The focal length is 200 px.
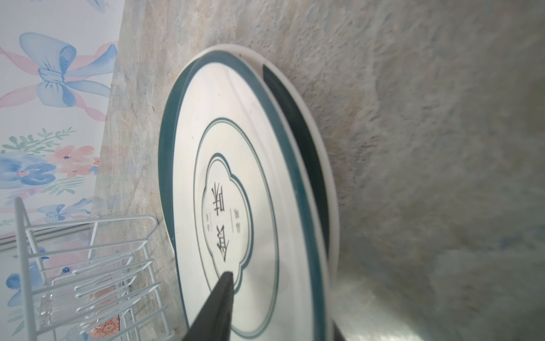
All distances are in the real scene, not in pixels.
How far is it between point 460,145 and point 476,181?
0.46 inches

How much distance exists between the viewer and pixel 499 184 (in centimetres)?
6.6

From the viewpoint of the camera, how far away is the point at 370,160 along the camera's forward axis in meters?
0.089

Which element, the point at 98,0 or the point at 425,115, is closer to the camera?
the point at 425,115

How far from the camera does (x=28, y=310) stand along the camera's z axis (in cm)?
13.0

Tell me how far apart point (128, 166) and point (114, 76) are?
145mm

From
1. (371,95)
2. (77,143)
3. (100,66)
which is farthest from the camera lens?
(77,143)

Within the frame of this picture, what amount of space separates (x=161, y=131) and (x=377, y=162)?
179 millimetres

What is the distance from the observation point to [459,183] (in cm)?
7.2

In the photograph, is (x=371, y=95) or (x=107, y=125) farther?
(x=107, y=125)

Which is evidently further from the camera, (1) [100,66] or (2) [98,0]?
(1) [100,66]

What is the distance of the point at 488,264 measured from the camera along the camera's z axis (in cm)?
7.0

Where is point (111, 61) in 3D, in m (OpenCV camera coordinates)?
(-0.295, -0.187, 0.356)

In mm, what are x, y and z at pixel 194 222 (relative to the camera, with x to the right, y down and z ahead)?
(-65, 40, 166)

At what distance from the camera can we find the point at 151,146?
25.4 centimetres

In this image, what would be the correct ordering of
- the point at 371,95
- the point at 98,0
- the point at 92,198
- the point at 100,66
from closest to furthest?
the point at 371,95, the point at 98,0, the point at 100,66, the point at 92,198

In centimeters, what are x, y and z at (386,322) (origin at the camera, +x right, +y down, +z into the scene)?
(4.9, 6.2, 9.2)

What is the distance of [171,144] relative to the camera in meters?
0.177

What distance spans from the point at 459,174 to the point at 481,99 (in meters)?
0.022

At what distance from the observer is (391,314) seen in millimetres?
90

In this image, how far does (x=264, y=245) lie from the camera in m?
0.105

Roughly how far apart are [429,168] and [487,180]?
15 millimetres

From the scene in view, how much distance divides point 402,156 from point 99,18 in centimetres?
44.0
